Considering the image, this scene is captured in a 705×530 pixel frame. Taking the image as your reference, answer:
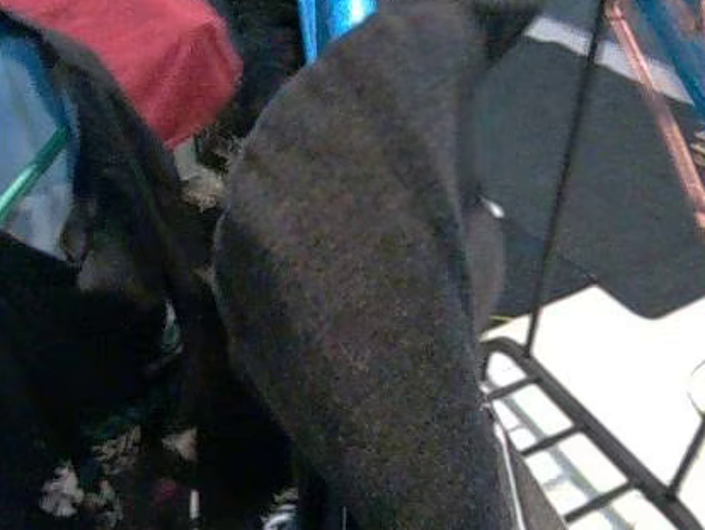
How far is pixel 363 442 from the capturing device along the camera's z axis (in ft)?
0.21

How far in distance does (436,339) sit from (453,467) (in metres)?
0.01

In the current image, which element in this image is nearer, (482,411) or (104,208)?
(482,411)

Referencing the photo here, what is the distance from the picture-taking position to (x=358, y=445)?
0.213 feet

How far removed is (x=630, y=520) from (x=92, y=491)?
2.486 feet

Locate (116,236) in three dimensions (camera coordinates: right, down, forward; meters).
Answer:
(-0.121, -0.015, 0.356)

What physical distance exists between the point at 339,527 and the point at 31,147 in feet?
1.03

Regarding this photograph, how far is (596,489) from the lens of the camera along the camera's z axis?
0.91 meters

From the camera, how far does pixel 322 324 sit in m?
0.07

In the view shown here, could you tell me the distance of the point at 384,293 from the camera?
6.7cm

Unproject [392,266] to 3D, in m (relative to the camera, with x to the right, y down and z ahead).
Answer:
(0.004, 0.000, 0.068)

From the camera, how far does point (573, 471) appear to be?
0.93 metres

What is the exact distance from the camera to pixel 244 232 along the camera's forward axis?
2.77 inches

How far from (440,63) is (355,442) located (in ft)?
0.14

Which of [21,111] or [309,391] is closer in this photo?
[309,391]

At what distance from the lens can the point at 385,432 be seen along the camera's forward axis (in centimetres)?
6.5

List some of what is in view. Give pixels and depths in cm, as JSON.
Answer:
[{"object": "black garment", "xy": [370, 367], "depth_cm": 6.5}]

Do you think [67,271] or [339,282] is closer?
[339,282]
